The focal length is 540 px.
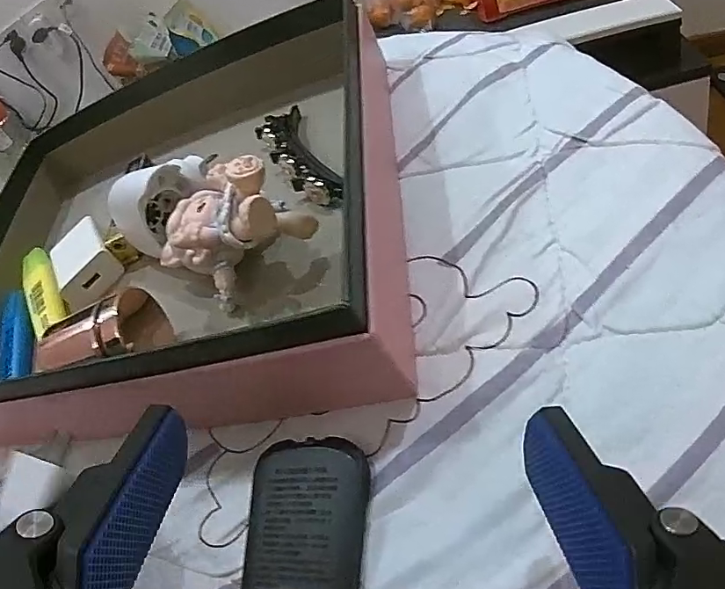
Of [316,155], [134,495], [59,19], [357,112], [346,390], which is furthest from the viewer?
[59,19]

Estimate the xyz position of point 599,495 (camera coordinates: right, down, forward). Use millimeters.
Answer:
(40, 34, 81)

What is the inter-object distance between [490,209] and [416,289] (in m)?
0.049

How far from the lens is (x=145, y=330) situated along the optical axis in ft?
0.761

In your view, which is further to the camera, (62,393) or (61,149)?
(61,149)

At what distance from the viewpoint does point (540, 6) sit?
873mm

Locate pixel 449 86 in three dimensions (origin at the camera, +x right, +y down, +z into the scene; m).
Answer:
(0.050, -0.118, 0.291)

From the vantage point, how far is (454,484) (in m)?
0.171

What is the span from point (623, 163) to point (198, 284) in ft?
0.707

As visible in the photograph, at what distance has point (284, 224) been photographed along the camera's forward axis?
0.225m

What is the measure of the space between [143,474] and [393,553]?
0.338ft

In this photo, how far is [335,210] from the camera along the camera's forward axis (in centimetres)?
26.5

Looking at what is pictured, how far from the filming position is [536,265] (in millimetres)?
207

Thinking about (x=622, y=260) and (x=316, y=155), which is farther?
(x=316, y=155)

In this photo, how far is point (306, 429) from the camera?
8.09 inches

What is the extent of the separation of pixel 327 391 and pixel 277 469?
0.034 m

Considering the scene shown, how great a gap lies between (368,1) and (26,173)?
84.0cm

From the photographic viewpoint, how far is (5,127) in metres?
1.007

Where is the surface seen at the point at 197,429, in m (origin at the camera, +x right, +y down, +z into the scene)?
(-0.071, 0.059, 0.222)

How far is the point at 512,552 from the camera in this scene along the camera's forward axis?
15.1 centimetres

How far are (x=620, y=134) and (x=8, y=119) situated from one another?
1.270 m

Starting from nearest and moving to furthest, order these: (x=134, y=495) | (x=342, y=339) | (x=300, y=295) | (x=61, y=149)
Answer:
(x=134, y=495) < (x=342, y=339) < (x=300, y=295) < (x=61, y=149)

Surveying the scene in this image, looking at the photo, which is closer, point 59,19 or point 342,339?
point 342,339
